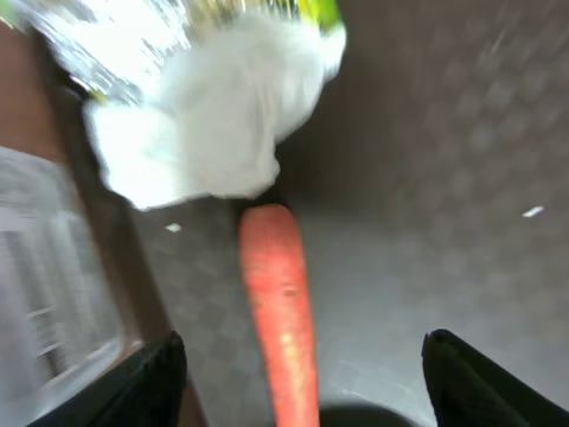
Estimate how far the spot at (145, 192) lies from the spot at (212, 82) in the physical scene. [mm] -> About 61 millimetres, straight-line.
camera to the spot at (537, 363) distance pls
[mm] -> It's roughly 185 millimetres from the lens.
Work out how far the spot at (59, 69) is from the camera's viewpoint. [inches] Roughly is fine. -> Estimated at 8 inches.
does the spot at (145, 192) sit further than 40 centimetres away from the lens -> No
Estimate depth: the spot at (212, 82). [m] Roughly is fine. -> Depth: 0.18 metres.
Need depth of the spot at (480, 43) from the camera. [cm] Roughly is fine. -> 19 centimetres, roughly.
